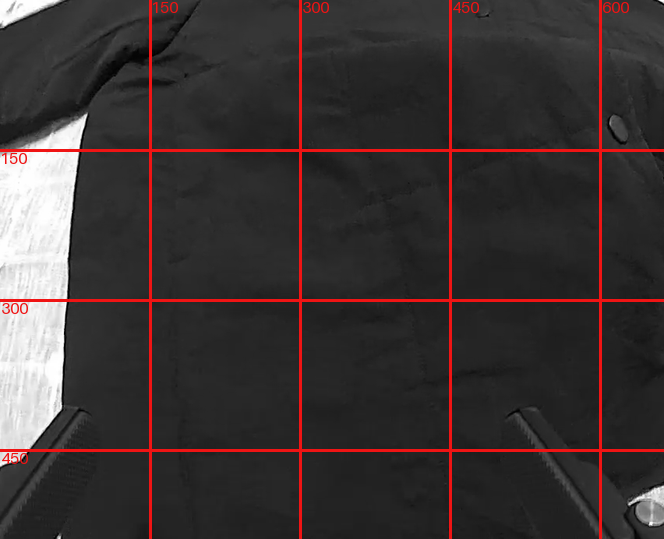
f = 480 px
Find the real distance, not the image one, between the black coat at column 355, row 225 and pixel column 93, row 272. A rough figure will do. 143 millimeters
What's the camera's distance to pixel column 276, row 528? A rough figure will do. 165 millimeters
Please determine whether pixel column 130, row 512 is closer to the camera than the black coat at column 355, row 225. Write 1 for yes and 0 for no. 1
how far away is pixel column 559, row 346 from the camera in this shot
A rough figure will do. 185 millimeters
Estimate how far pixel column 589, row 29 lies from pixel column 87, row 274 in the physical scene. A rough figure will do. 467 millimeters
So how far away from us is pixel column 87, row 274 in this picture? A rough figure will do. 239 millimeters
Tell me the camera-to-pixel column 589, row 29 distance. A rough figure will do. 371 millimeters
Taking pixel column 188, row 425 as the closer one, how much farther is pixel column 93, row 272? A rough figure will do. 48 millimeters
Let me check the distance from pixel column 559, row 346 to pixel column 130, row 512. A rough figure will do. 193 millimeters
